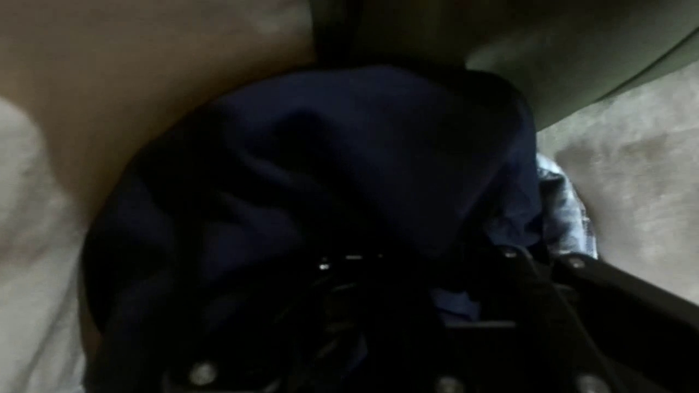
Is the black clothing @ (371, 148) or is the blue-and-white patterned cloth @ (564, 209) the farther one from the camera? That would be the blue-and-white patterned cloth.
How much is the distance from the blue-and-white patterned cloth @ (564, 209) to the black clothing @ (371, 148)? Estimated: 10.4 cm.
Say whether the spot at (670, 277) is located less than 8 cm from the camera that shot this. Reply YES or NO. NO
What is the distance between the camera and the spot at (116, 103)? Depth: 14.6 cm.
